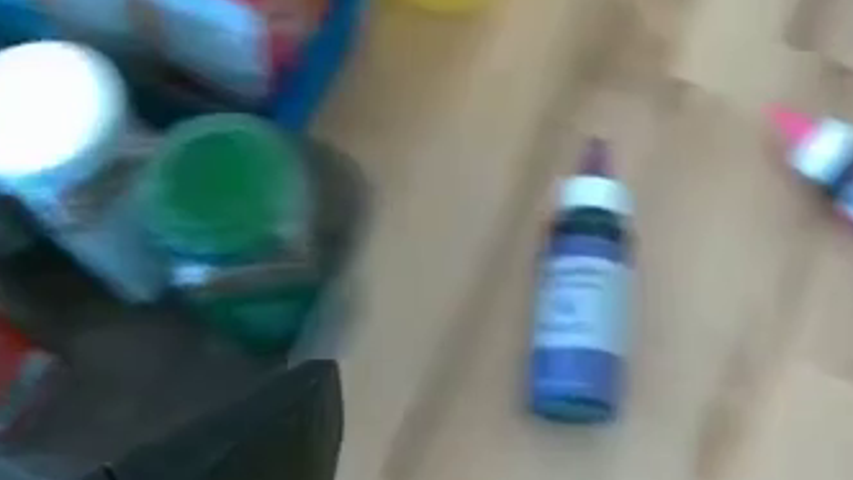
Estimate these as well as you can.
From the camera's viewpoint, the closer of the purple bottle at (581, 306) and the jar at (39, 132) is the jar.
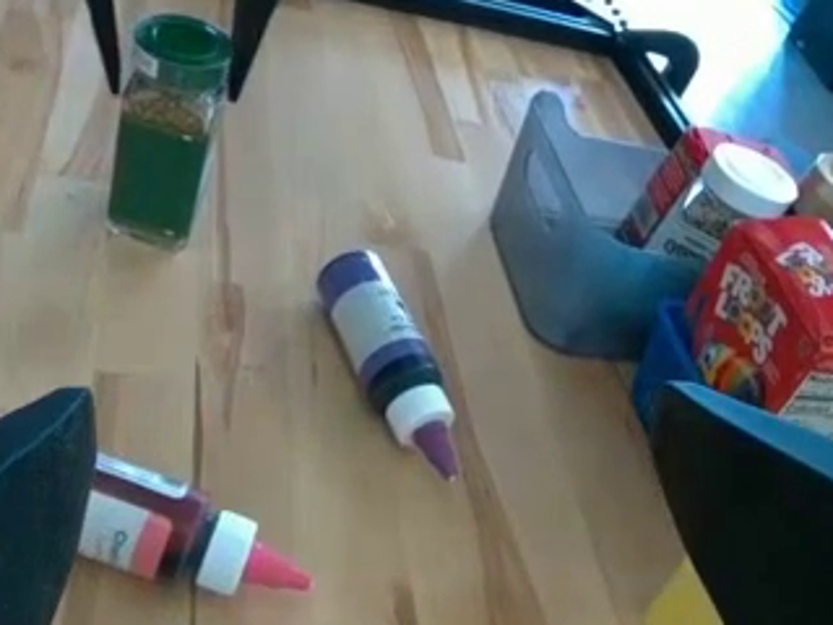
From the camera's viewpoint, the closer of the green jar at (183, 48) and the red-capped bottle at (154, 527) is the red-capped bottle.
